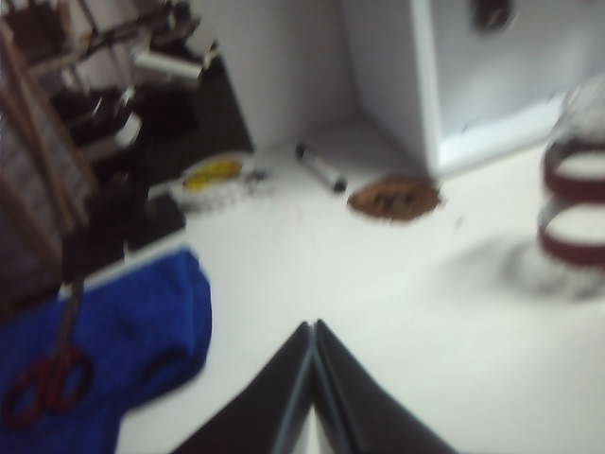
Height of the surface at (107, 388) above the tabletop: 2.1 centimetres.
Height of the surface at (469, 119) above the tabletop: 3.3 centimetres.
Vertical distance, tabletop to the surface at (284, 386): 20.5 centimetres.
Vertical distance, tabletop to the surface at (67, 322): 2.2 centimetres.
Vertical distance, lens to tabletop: 26.4 centimetres.
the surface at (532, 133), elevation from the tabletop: 1.7 centimetres.
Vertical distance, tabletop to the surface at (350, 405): 20.4 centimetres.
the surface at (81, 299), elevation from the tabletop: 2.1 centimetres.
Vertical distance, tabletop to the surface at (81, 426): 1.6 centimetres.
